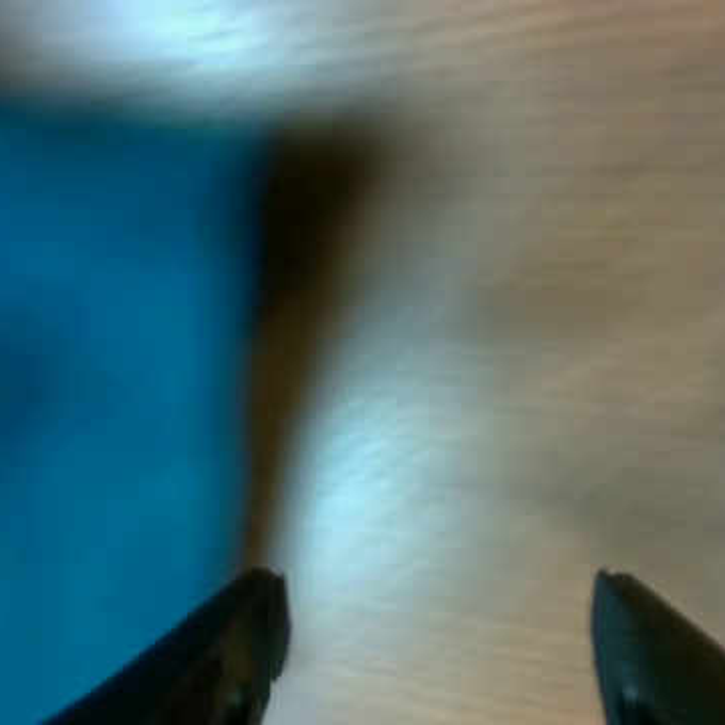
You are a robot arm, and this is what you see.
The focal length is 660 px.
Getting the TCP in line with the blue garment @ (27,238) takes 8.3 cm left and 3.9 cm up.
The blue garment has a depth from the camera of 13.1 cm.
